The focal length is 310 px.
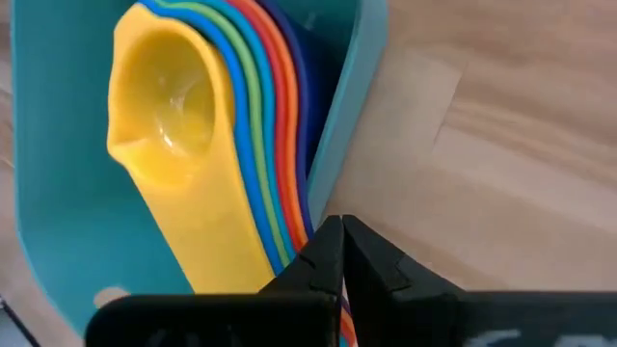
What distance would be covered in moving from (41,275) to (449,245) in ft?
0.667

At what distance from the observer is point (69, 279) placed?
0.165 m

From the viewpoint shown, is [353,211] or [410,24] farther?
[353,211]

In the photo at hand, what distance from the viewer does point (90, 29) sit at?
0.499 feet

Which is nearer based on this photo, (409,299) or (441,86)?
(409,299)

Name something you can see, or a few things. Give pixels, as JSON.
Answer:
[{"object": "measuring cups", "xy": [208, 145]}]

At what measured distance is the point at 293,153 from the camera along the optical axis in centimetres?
10.3

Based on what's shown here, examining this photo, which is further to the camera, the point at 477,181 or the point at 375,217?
the point at 375,217

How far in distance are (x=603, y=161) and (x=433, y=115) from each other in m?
0.060

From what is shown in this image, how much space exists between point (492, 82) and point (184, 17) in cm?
11.3

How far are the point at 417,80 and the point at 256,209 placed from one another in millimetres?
89

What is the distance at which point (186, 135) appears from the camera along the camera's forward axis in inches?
4.50

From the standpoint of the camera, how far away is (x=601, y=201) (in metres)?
0.111

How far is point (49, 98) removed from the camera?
152 mm

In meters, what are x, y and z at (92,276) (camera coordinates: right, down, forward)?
(-0.123, 0.056, 0.171)

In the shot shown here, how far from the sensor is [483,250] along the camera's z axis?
13.2cm

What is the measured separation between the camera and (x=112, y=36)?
0.160 m

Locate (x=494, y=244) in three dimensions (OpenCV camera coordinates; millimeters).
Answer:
(75, 29, 130)
